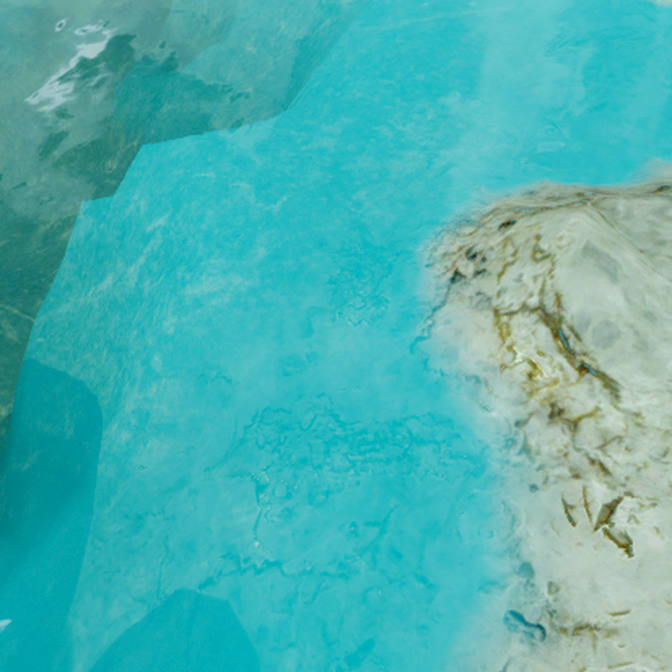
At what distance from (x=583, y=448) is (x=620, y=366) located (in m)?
0.82

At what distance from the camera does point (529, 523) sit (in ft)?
13.9

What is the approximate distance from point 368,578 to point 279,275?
3655 millimetres

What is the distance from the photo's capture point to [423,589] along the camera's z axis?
4.37 meters

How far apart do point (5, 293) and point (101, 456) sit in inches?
326

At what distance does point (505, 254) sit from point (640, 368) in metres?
1.63

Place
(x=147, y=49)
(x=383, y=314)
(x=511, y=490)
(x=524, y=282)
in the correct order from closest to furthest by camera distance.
(x=511, y=490) → (x=524, y=282) → (x=383, y=314) → (x=147, y=49)

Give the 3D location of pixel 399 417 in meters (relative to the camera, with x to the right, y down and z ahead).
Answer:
(0.63, 0.82, 5.21)

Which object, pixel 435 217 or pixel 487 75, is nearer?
pixel 435 217

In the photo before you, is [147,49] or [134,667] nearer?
[134,667]

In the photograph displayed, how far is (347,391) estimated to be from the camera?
5.50 m

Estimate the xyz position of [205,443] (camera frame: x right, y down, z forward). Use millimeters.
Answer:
(-1482, 1222, 5860)

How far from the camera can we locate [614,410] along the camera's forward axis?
441cm

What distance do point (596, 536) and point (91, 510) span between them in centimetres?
539

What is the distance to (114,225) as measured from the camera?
340 inches

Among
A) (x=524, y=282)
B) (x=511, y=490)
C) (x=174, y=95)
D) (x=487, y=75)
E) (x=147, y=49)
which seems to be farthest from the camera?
(x=147, y=49)

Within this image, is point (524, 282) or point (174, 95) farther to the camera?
point (174, 95)

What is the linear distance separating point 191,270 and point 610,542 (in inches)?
216

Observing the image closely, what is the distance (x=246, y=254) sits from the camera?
6707mm

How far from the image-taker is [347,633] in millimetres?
4175

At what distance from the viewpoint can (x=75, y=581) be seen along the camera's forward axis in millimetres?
5540

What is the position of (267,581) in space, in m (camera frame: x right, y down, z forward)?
(-0.60, 2.16, 4.51)

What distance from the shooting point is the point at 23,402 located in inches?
340
